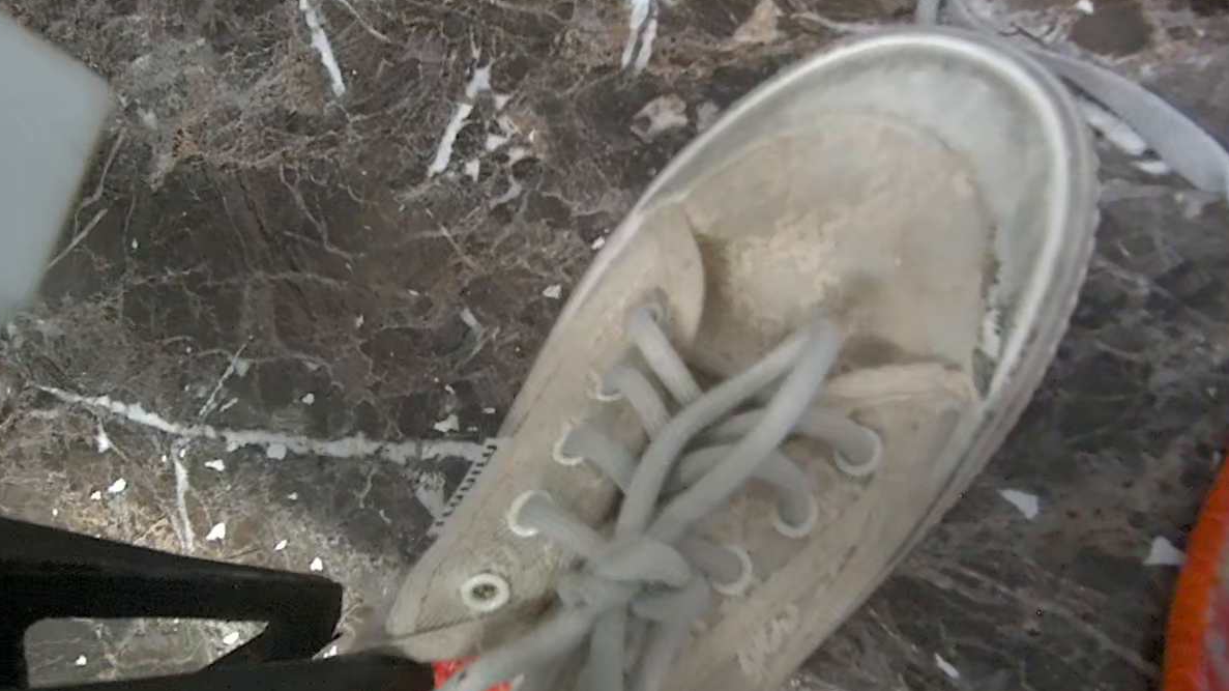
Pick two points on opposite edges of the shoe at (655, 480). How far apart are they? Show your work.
Real span ≈ 7.7 cm
Edges: (528, 378), (836, 627)
Span in pixels = √((836 − 528)² + (627 − 378)²) = 396 px
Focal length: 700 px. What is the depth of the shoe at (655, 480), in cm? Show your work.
Distance from the camera = focal length × real span / span in pixels = 700 × 7.7 / 396 = 13.6 cm
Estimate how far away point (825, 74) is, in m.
0.147
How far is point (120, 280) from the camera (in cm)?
28.8
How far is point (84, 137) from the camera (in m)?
0.074
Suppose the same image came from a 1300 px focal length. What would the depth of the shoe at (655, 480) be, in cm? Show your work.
Distance from the camera = focal length × real span / span in pixels = 1300 × 7.7 / 396 = 25.3 cm
